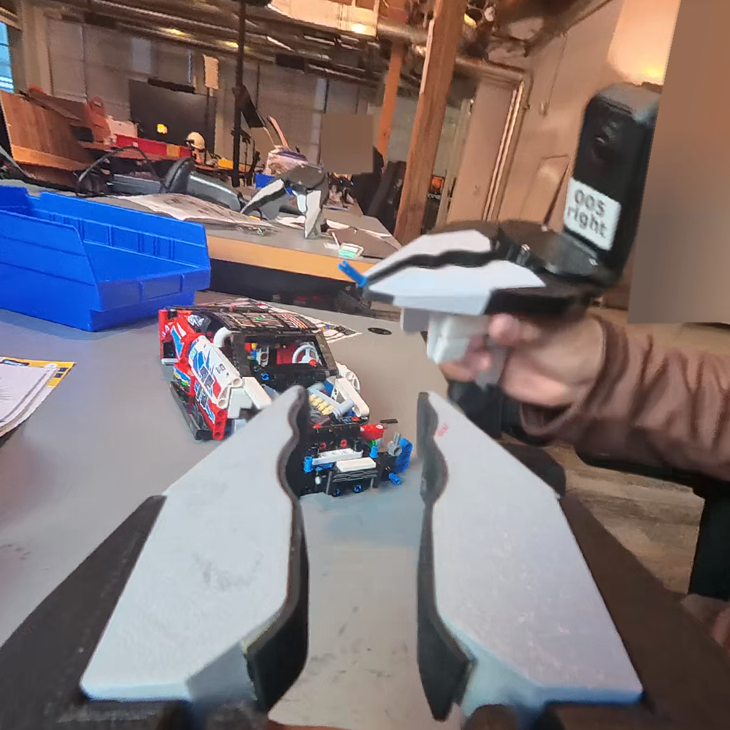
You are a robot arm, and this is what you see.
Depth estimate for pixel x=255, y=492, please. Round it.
Estimated at 4 inches.
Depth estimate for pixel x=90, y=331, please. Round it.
Estimated at 21 inches.
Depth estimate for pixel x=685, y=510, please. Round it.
Estimated at 71 inches.
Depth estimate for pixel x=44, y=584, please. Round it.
Estimated at 8 inches.
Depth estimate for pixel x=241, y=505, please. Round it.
Estimated at 3 inches.
